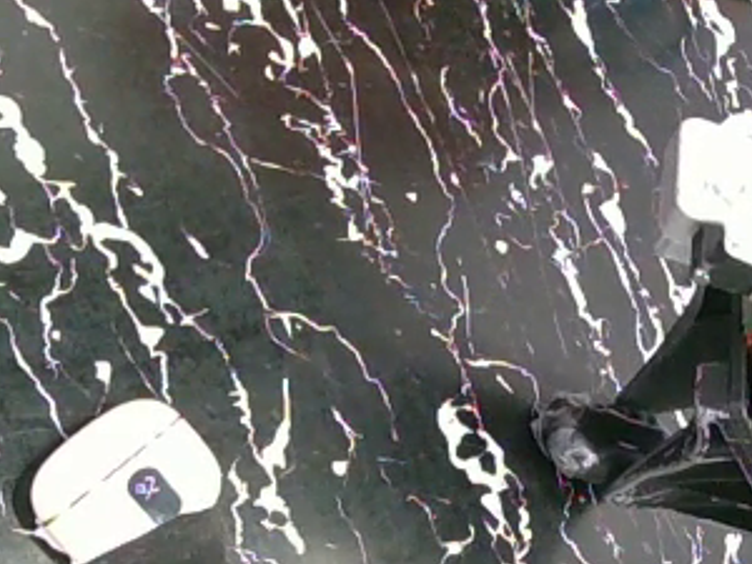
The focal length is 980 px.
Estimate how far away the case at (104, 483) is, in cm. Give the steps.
True span ≈ 5.3 cm
Opposite edges: (34, 515), (201, 440)
Span in pixels = √((201 - 34)² + (515 - 440)²) = 183 px
Distance from the camera = focal length × true span / span in pixels = 980 × 5.3 / 183 = 28.4 cm
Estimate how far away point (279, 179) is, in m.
0.38
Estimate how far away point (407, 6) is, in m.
0.44
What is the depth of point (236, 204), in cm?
36.7
